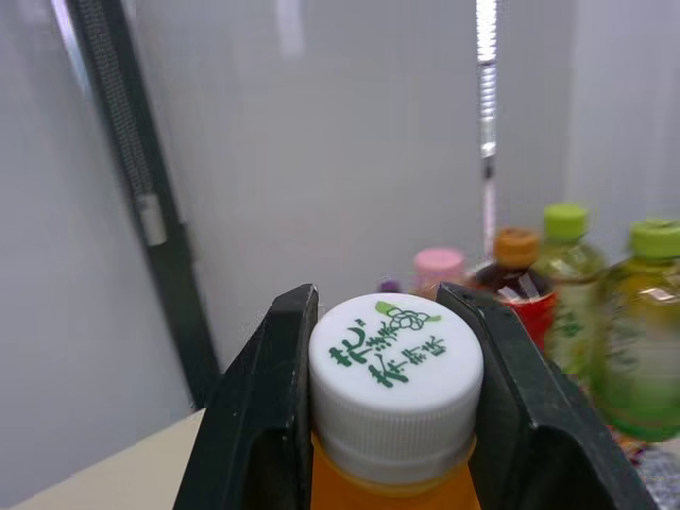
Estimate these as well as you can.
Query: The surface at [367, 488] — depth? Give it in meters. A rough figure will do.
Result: Around 0.07 meters
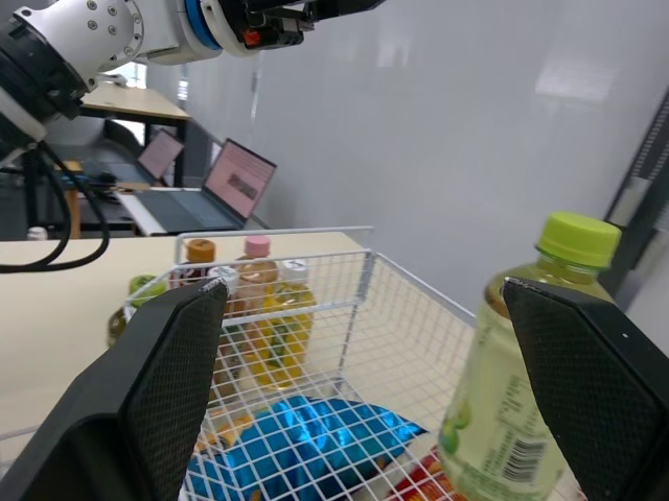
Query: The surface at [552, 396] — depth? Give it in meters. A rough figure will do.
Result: Around 0.08 meters
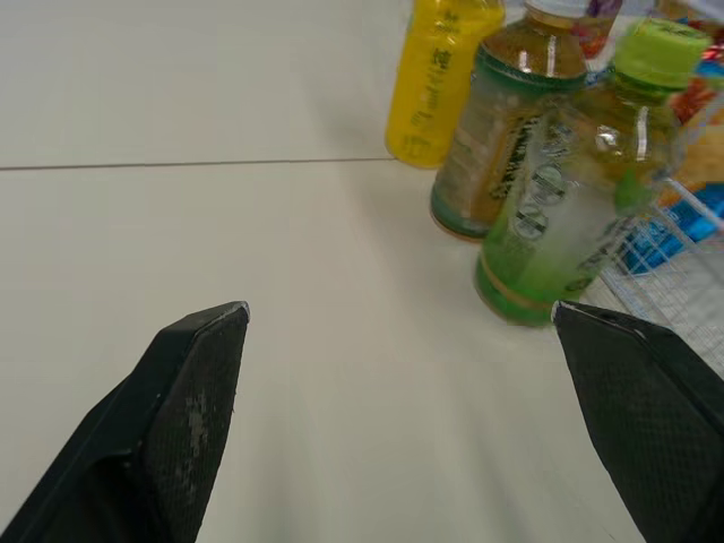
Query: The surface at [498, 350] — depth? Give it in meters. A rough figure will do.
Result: Around 0.25 meters
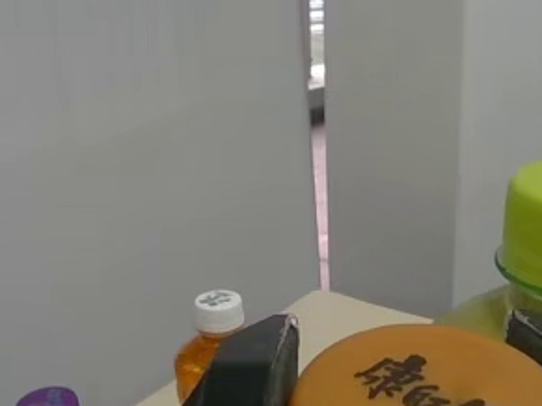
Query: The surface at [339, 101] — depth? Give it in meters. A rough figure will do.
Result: Around 0.87 meters
